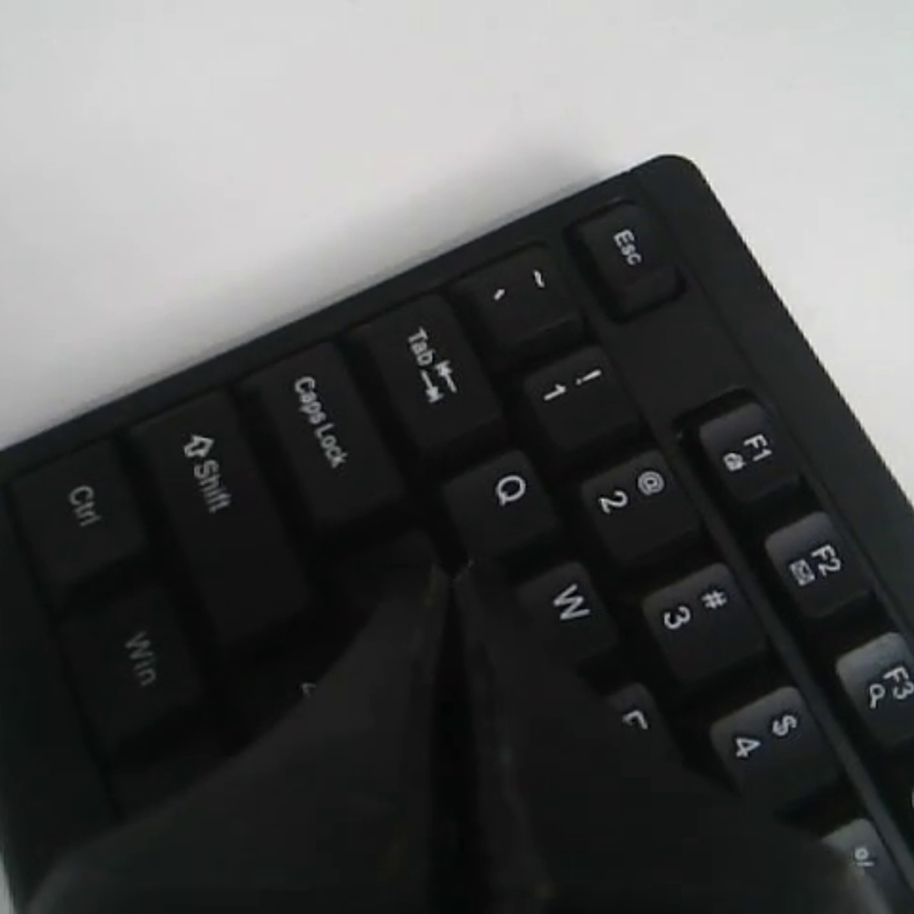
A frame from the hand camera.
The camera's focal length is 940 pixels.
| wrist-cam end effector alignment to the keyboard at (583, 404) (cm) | 2.2 right, 2.5 up |
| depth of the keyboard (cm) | 14.5 |
